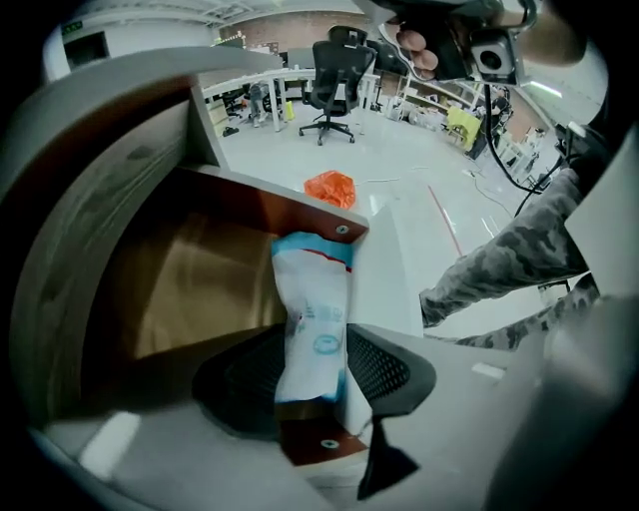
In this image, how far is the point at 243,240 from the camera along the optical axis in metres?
0.136

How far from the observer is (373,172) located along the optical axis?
3.890 ft

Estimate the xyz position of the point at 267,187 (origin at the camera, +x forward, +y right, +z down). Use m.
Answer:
(0.115, -0.043, -0.054)

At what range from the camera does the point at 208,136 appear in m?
0.084

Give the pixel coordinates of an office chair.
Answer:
(334, 75)

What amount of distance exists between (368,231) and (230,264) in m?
0.134

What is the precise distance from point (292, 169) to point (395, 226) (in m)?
1.320

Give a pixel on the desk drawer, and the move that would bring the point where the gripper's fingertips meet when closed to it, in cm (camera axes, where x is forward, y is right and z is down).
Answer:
(190, 279), offset (-0.4, -12.0, -3.0)

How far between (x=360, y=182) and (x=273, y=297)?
120.9cm

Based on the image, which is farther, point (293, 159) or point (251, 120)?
point (251, 120)

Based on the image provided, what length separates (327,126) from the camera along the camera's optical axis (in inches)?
57.42

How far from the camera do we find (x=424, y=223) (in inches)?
36.62

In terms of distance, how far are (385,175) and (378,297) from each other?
1.389 metres

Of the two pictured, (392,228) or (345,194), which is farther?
(345,194)

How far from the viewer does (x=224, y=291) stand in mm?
114

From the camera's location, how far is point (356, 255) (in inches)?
6.01

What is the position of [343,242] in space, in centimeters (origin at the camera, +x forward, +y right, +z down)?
(16.1, 2.6, -1.1)

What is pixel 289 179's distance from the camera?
44.10 inches

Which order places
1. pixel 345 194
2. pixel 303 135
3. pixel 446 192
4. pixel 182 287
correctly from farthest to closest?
1. pixel 303 135
2. pixel 446 192
3. pixel 345 194
4. pixel 182 287
